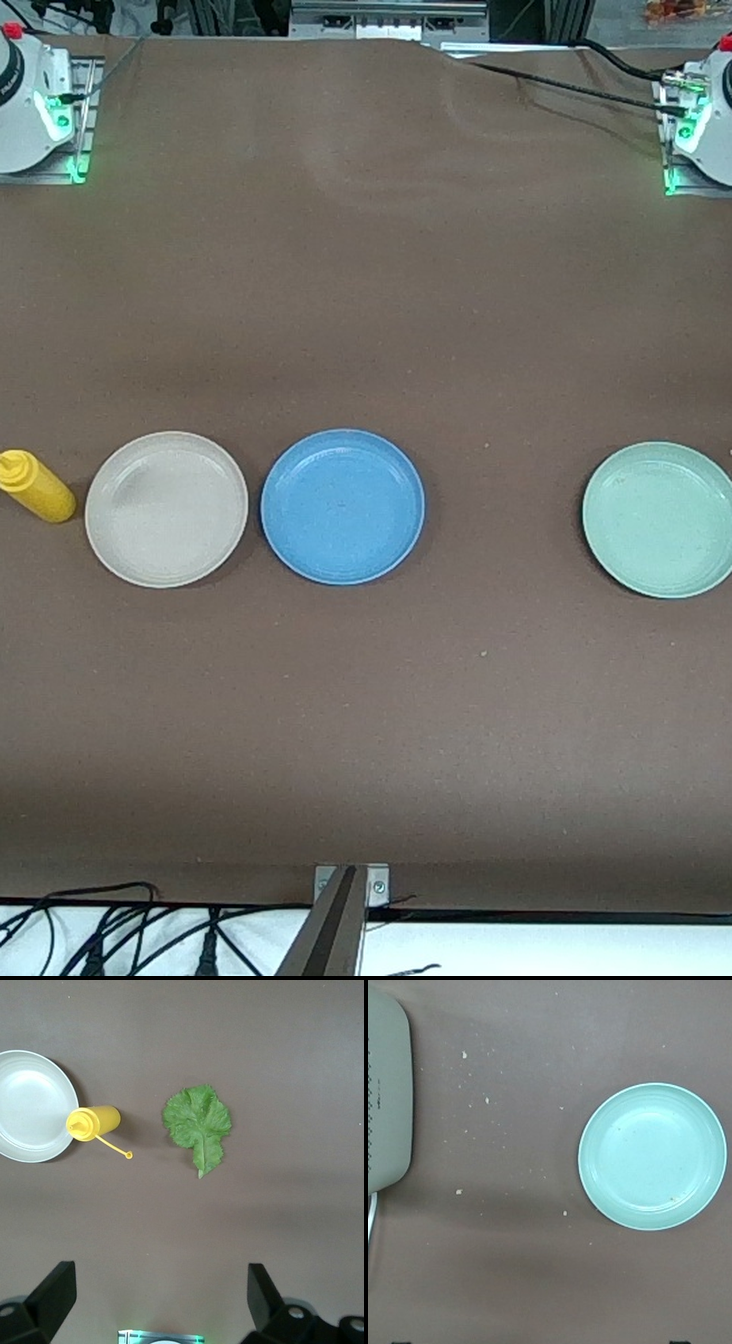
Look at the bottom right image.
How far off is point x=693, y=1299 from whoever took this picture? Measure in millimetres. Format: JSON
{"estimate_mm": 618}

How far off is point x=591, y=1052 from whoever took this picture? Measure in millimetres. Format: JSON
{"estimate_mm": 575}

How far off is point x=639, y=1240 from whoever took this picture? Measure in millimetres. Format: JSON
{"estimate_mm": 608}

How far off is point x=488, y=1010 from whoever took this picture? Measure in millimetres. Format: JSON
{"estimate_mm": 573}

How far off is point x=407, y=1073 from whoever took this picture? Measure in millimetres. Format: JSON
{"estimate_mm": 560}

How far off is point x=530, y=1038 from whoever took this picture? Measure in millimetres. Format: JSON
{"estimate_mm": 576}

